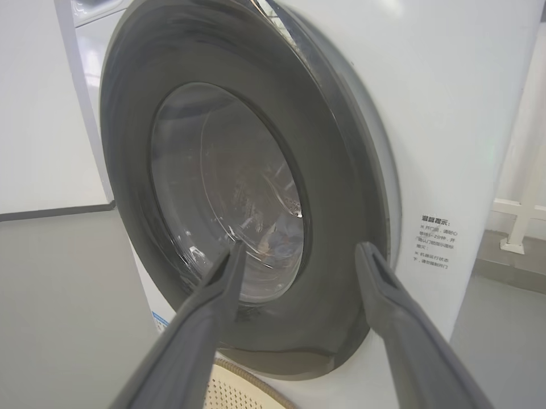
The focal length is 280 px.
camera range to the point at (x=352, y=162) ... 20.1 cm.
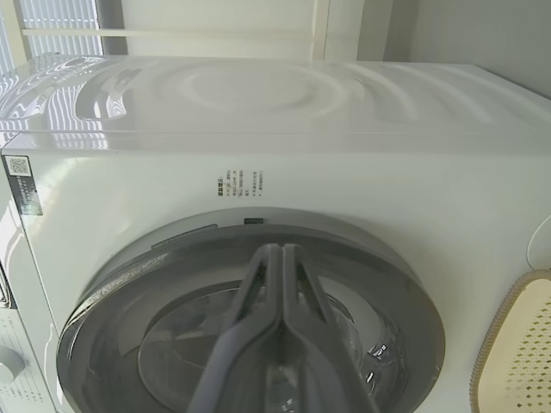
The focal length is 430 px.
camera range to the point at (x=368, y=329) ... 49.4 cm.
